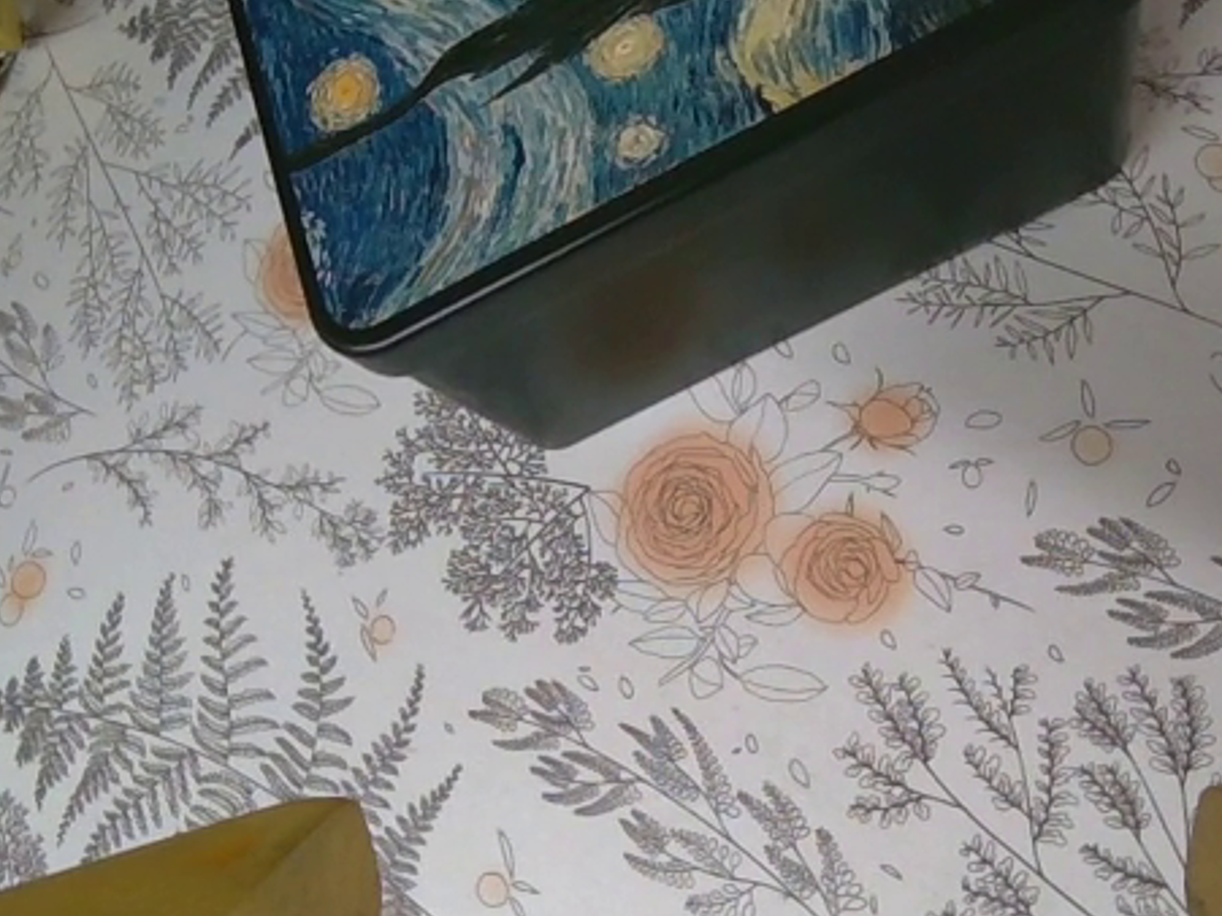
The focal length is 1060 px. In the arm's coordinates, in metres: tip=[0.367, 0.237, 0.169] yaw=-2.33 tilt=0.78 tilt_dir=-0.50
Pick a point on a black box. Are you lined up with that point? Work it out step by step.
Black box: pixel (638, 74)
Where the gripper would land if lowered straight down: (950, 802)
Error right in the picture ≈ -0.042 m
Error up in the picture ≈ 0.134 m
Picture right, in the arm's axes = (cos(yaw), sin(yaw)) = (cos(-2.33), sin(-2.33)) = (-0.688, -0.725)
Picture up, in the arm's axes = (-sin(yaw), cos(yaw)) = (0.725, -0.688)
Move = error right · picture right + error up · picture up = -0.042 · (-0.688, -0.725) + 0.134 · (0.725, -0.688) = (0.126, -0.062) m
Target = tip + move = (0.367, 0.237) + (0.126, -0.062) = (0.493, 0.175) m
Distance to move = √(0.126² + (-0.062)²) = 0.140 m
Lined up (within 0.02 m)? 0.140 ≥ 0.02, so no
